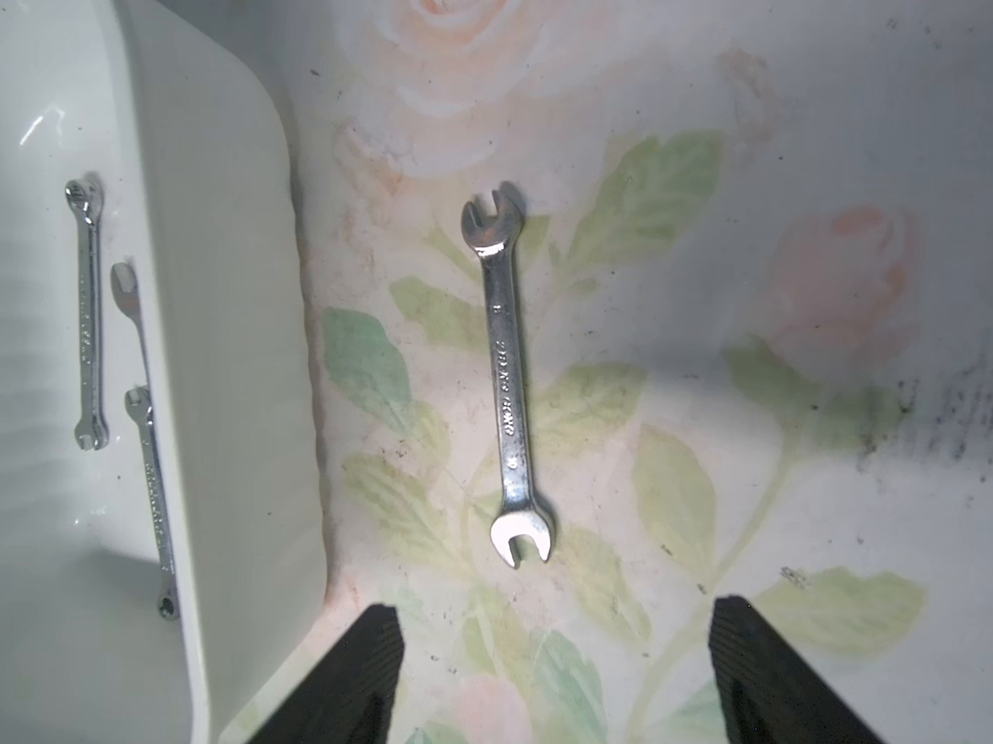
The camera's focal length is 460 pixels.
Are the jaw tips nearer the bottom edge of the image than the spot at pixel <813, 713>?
No.
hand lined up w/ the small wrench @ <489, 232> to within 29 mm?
No.
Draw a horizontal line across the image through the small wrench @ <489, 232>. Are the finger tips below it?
Yes.
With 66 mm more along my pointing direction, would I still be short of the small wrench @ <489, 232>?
Yes.
